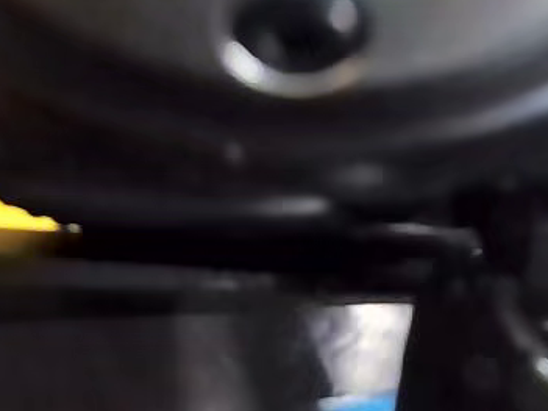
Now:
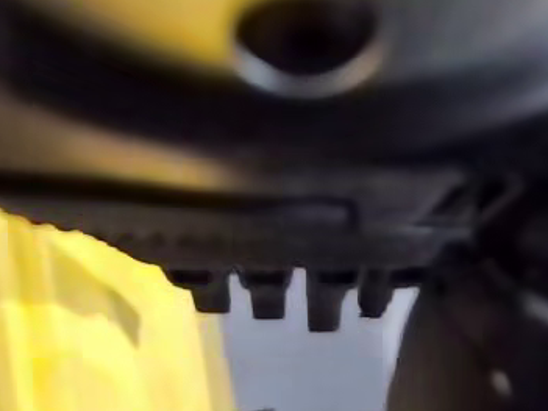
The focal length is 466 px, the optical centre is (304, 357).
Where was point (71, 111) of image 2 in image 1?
moved
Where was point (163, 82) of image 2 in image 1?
on the gripper
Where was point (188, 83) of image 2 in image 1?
on the gripper
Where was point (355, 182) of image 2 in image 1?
on the gripper
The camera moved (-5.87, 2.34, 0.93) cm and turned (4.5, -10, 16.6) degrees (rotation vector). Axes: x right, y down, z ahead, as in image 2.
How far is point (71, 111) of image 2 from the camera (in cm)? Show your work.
Match in image 1: it moved, so can't triangulate
Depth by eye ≈ 4.7 cm
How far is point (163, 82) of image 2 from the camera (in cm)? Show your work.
Match in image 1: it moves with the camera, so can't triangulate
Depth by eye ≈ 4.5 cm
